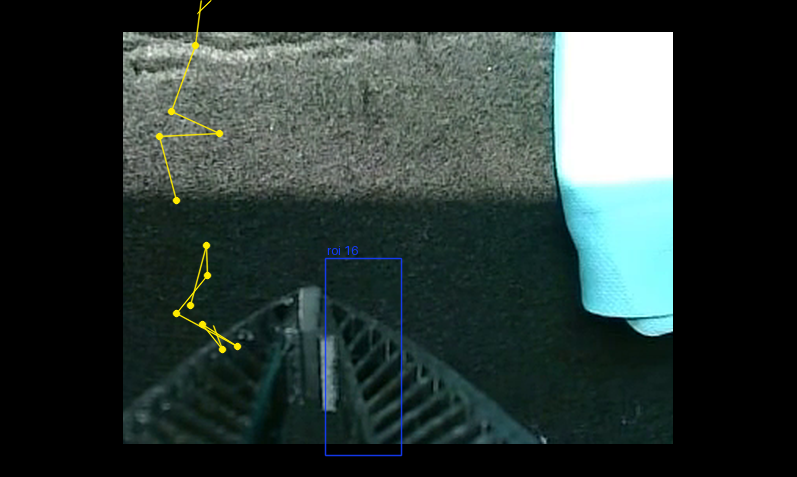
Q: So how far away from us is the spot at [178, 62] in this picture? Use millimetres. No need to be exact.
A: Around 205 millimeters.
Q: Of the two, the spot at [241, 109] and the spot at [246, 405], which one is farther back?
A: That would be the spot at [241, 109].
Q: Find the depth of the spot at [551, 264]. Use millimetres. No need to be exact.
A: Approximately 234 millimeters.
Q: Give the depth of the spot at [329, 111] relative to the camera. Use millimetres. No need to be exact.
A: 213 millimeters or so.
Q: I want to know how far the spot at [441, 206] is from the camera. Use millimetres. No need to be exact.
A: The spot at [441, 206] sits about 225 millimeters away.
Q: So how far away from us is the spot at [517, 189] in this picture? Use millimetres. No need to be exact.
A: Looks like 225 millimeters.
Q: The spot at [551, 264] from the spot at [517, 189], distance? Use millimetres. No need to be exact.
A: Best guess: 28 millimeters.
